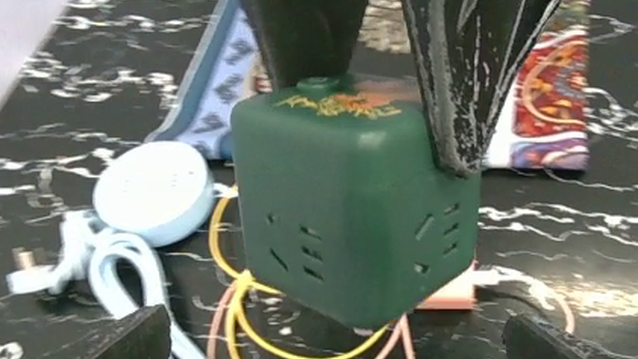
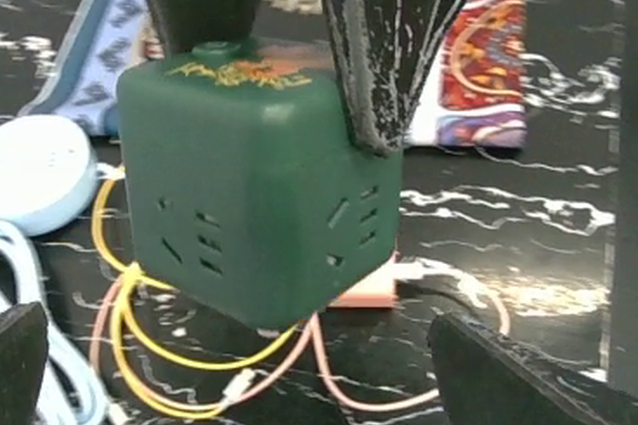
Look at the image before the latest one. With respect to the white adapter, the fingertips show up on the right side of the frame.
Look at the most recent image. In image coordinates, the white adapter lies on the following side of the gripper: left.
